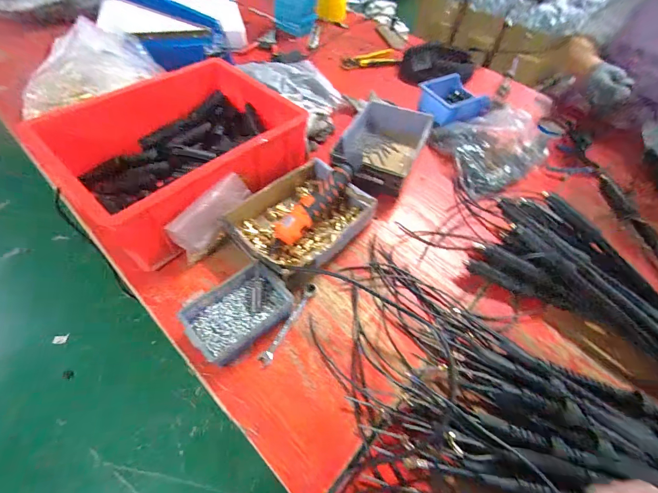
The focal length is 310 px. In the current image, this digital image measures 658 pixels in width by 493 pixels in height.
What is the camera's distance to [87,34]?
0.686 metres

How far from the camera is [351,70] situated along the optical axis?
41.26 inches

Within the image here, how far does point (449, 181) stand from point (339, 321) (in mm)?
458

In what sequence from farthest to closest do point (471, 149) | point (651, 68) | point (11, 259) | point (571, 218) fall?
point (11, 259), point (651, 68), point (471, 149), point (571, 218)

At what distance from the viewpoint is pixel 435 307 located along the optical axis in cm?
52.1

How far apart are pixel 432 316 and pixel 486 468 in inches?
8.17

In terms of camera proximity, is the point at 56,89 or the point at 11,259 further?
the point at 11,259

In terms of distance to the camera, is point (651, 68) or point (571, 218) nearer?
point (571, 218)

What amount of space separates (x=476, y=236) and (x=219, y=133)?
1.957 ft

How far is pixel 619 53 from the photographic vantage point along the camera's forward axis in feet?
2.987

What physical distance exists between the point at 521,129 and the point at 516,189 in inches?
5.28

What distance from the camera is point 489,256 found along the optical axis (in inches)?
21.37

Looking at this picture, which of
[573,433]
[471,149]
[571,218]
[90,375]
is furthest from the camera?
[90,375]

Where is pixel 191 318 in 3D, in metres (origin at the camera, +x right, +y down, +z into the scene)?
(-0.204, 0.107, 0.462)

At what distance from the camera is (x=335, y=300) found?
0.532 metres

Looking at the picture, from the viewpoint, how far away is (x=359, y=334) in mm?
497

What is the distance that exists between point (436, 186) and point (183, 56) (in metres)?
0.787

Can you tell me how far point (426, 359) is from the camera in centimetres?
47.5

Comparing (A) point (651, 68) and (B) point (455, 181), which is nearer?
(B) point (455, 181)

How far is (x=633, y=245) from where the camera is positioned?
62.3cm

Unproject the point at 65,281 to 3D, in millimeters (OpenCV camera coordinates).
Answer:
(-1443, 191, 1699)

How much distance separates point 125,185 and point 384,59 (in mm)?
875

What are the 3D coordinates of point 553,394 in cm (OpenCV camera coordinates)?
(29.3, 19.3, 40.5)
